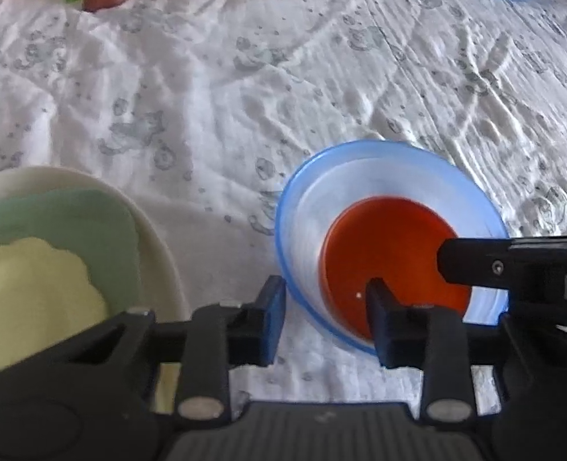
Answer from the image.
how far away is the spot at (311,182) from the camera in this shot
6.7 inches
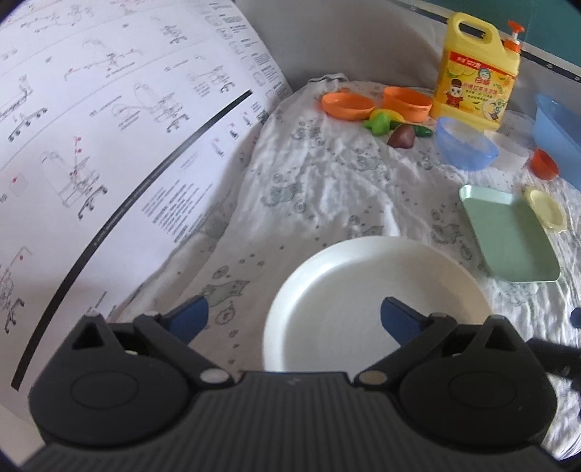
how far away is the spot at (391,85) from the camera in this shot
21.2 inches
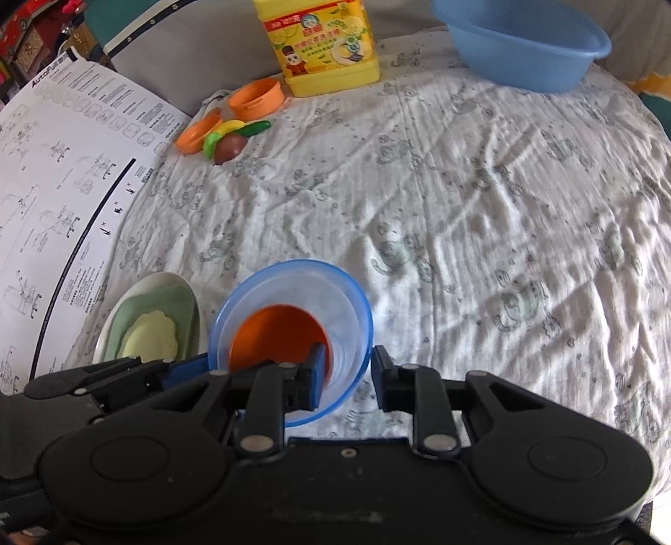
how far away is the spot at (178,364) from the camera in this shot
6.4 inches
